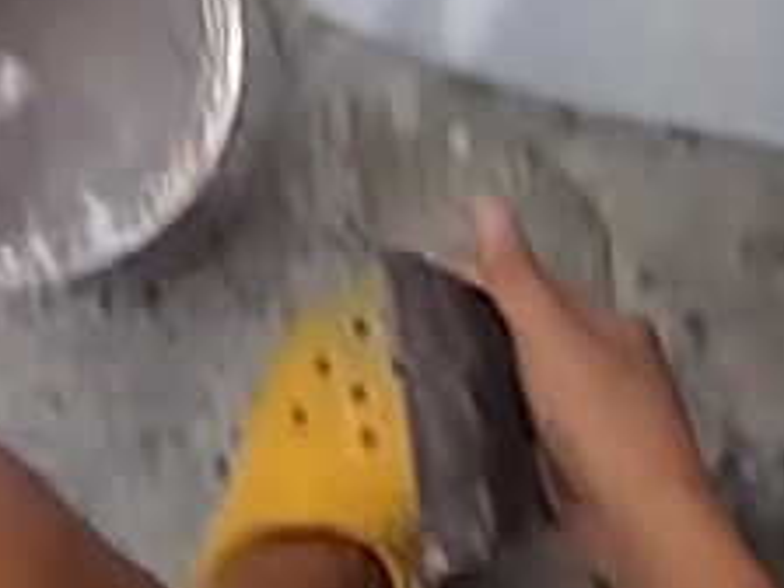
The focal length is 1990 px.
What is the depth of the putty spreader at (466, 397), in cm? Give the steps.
Opposite edges: (417, 253), (466, 573)
Physical size ≈ 11.2 cm
Apparent size = sqrt((466 - 417)^2 + (573 - 253)^2) = 324 px
Distance from the camera = focal length * physical size / apparent size = 1990 * 11.2 / 324 = 68.8 cm
